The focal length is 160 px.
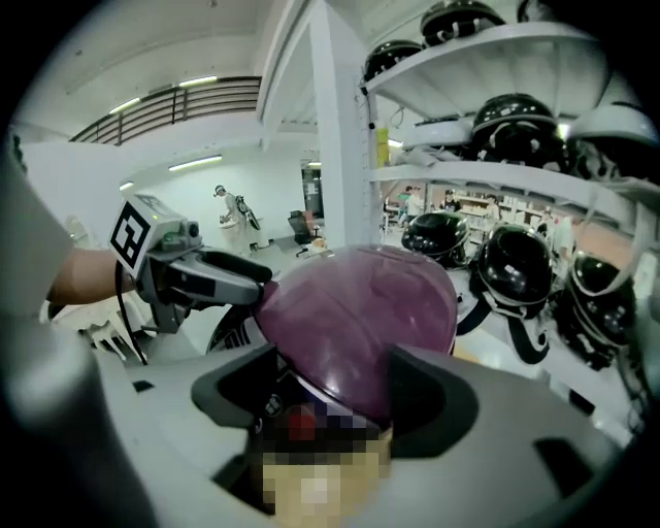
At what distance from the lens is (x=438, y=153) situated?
0.373 meters

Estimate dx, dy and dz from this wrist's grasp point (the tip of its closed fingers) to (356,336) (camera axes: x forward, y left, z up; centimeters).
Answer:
(0.9, -2.7, -0.3)

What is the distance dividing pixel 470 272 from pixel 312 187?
4.577m

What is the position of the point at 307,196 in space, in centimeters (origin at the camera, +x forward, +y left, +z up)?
(431.7, 68.7, 205.1)

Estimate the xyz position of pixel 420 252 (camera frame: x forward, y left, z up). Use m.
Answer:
(0.647, -0.402, 0.064)

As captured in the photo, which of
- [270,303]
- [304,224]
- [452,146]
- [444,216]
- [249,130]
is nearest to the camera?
[270,303]

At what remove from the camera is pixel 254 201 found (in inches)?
136.61

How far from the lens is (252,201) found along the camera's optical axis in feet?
11.303

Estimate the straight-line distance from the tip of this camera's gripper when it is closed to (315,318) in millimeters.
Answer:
31

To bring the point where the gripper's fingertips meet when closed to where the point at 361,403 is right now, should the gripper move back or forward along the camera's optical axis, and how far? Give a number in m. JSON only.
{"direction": "back", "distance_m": 0.023}

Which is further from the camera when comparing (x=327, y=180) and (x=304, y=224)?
(x=304, y=224)

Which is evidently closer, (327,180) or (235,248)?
(327,180)

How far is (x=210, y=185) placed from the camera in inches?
111.03

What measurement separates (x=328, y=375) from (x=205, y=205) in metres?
4.310

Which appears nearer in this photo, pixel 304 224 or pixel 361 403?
pixel 361 403

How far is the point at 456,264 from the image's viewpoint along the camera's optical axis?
615 mm

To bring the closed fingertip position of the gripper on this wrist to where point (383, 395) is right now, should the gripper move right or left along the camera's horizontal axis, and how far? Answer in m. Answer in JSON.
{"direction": "right", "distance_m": 0.040}

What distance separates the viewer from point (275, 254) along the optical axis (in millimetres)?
3389

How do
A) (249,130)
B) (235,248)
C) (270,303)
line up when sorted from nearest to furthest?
(270,303), (249,130), (235,248)

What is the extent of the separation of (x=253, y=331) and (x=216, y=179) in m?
4.268

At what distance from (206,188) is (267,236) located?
1.912m

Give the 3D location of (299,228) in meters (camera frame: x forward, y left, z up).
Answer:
(3.695, 0.772, 0.923)

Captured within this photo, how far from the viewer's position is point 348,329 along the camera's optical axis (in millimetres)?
122

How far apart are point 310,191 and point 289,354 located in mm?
4805

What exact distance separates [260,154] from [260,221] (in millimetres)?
1689

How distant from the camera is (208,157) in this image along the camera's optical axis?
2.354 metres

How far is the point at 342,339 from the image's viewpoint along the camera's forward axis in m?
0.115
